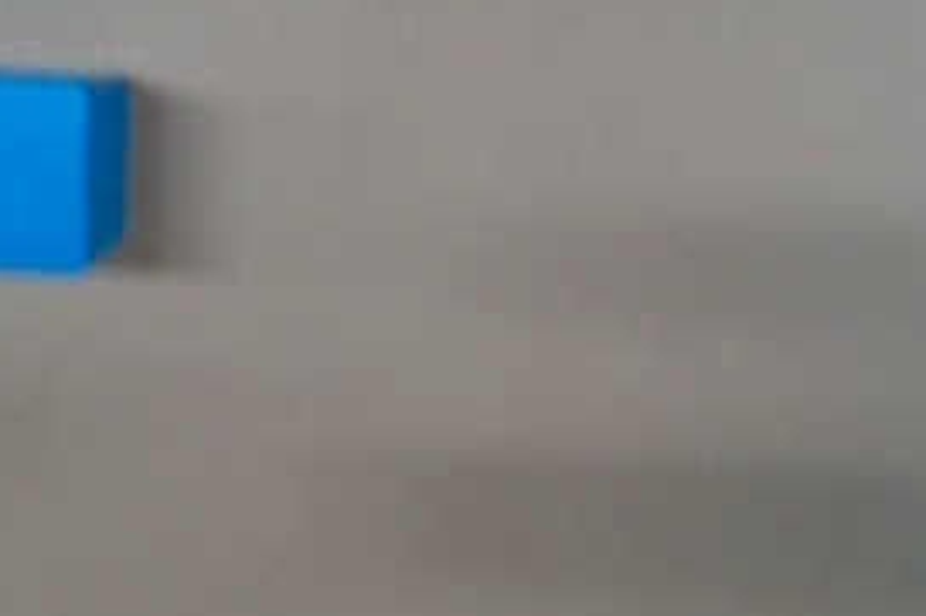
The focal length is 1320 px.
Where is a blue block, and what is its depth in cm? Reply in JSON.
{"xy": [11, 161], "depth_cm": 32.1}
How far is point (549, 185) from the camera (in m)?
0.38
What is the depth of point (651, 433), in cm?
38.8
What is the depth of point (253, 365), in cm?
38.4
